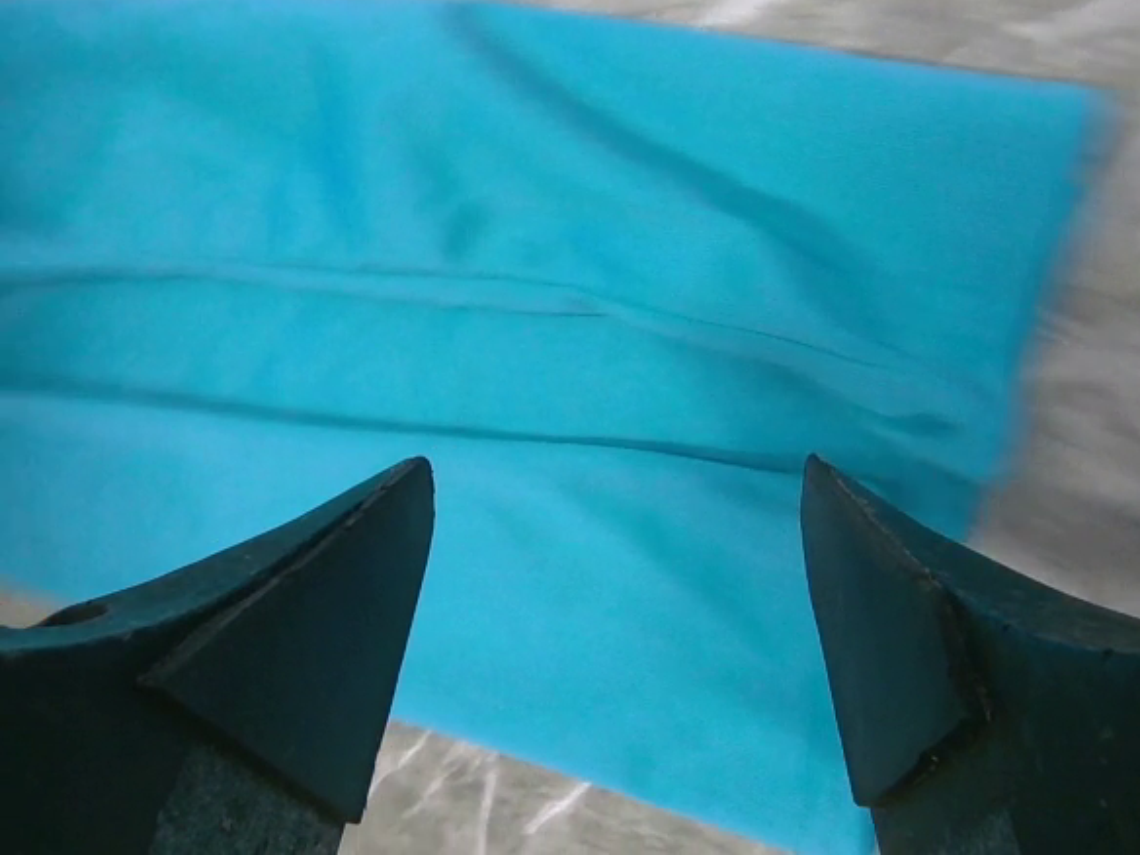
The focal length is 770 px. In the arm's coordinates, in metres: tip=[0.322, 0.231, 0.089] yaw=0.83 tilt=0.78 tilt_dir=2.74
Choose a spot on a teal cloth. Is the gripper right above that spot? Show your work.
Teal cloth: at (610, 268)
Where the gripper would land: (707, 411)
Error right in the image ≈ -0.029 m
Error up in the image ≈ 0.040 m
Image right, in the arm's axes = (cos(yaw), sin(yaw)) = (cos(0.83), sin(0.83)) = (0.675, 0.738)
Image up, in the arm's axes = (-sin(yaw), cos(yaw)) = (-0.738, 0.675)
Move = error right * image right + error up * image up = -0.029 * (0.675, 0.738) + 0.040 * (-0.738, 0.675) = (-0.049, 0.006) m
New position = tip + move = (0.322, 0.231) + (-0.049, 0.006) = (0.273, 0.237) m
Length of the move = sqrt((-0.049)^2 + 0.006^2) = 0.049 m
Lined up (within 0.02 m)? 0.049 >= 0.02, so no
